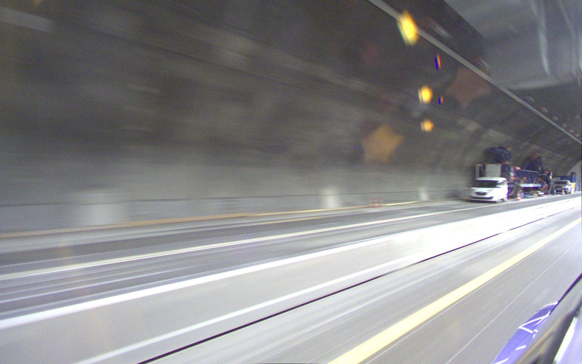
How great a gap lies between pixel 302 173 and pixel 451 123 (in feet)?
41.4

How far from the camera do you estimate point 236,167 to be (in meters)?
11.7

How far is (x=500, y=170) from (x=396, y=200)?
13.8 meters

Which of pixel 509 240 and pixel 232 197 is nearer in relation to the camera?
pixel 509 240

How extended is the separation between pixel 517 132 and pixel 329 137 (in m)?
24.4

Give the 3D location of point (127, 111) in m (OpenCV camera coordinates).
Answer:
(-4.69, -1.88, 8.83)

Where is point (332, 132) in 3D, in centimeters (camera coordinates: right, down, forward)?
(218, -212, 1448)

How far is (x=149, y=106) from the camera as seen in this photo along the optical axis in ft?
30.0

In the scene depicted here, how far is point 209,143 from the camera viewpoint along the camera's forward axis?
1073 cm

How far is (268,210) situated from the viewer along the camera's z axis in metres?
12.5

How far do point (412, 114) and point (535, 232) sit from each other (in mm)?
9812

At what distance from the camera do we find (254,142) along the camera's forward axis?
11.9m

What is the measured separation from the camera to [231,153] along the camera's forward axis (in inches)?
451

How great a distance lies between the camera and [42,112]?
7.69 metres

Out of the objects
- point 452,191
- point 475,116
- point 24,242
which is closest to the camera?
point 24,242

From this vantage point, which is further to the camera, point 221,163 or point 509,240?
point 221,163

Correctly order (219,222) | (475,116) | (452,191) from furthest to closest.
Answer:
(452,191)
(475,116)
(219,222)

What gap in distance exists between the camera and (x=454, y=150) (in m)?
23.6

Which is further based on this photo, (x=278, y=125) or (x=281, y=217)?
(x=278, y=125)

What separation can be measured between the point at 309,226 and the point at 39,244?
22.4 feet

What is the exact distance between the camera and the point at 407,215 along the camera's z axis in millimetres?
12562

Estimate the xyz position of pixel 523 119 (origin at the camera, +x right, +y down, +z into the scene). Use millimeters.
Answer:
(20365, -4904, 25988)

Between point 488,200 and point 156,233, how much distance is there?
22.0m
